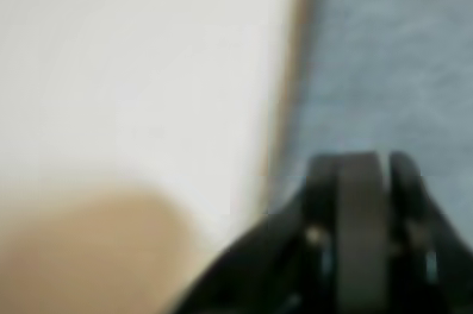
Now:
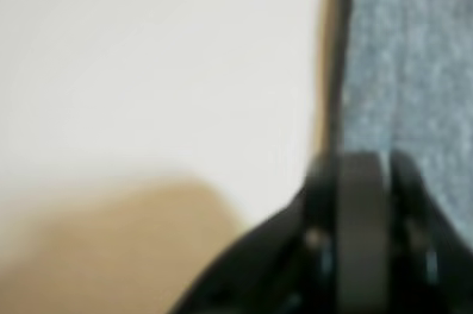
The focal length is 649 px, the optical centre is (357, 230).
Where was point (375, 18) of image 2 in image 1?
out of view
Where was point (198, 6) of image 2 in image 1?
out of view
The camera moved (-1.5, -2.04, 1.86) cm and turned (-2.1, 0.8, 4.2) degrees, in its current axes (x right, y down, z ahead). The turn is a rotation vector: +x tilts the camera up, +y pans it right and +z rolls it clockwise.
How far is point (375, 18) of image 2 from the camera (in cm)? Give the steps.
Match in image 1: out of view, so can't triangulate
Estimated depth ≈ 15.5 cm
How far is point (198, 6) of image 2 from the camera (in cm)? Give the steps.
Match in image 1: out of view, so can't triangulate
Estimated depth ≈ 15.2 cm
